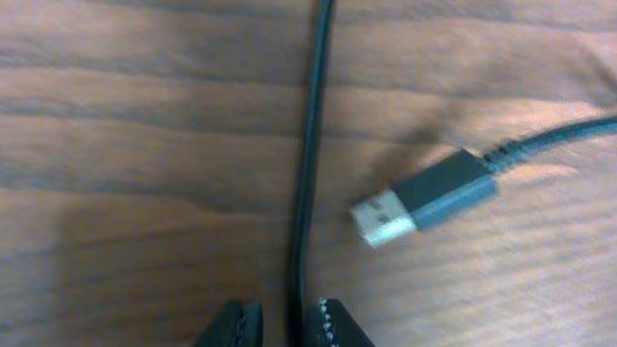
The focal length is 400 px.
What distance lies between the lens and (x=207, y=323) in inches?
3.74

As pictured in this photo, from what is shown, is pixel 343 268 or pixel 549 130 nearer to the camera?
pixel 343 268

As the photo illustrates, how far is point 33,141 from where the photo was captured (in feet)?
0.29

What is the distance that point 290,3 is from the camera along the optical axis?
11.1 centimetres

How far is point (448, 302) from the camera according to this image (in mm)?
114

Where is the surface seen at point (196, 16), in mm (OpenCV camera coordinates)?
(-29, -41, 103)

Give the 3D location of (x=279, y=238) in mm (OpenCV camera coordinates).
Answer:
(-8, 17, 103)

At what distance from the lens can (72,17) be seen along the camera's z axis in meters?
0.09

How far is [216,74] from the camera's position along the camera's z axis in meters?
0.10

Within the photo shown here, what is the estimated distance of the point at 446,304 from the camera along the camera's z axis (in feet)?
0.37

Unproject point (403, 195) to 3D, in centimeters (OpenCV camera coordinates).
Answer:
(2.2, 0.5, 9.5)

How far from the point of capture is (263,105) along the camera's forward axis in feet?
0.35

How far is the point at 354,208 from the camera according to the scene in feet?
0.36

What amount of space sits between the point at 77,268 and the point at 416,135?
0.314ft

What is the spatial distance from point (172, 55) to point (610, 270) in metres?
0.15

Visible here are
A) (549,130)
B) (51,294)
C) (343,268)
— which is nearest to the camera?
(51,294)

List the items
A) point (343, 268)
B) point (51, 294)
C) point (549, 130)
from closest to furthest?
point (51, 294), point (343, 268), point (549, 130)

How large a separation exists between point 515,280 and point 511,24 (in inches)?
3.18

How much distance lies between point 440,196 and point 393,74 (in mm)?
43

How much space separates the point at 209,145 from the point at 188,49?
0.084 ft

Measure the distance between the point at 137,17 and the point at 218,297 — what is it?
0.242ft

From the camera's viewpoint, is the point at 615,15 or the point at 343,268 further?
the point at 615,15

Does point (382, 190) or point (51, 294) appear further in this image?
point (382, 190)
